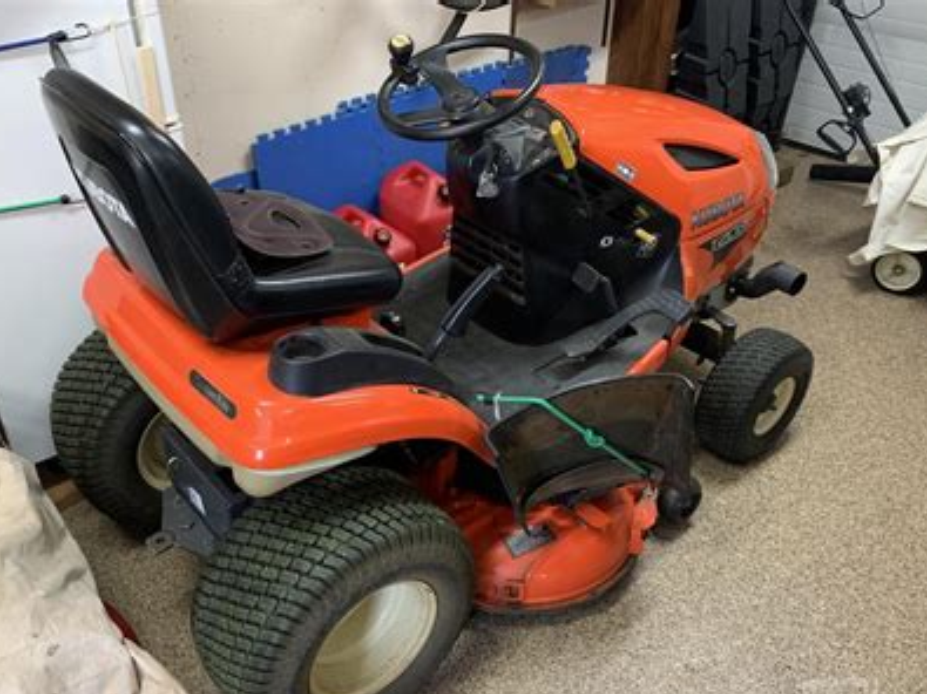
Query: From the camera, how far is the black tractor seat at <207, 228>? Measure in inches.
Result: 86.3 inches.
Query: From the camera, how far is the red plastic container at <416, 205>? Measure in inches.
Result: 144.0 inches.
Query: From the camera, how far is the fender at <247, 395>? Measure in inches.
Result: 89.7 inches.
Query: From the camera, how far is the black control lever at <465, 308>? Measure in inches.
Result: 113.2 inches.
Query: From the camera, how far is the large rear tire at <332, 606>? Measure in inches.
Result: 92.4 inches.
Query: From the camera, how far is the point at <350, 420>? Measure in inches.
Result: 90.2 inches.
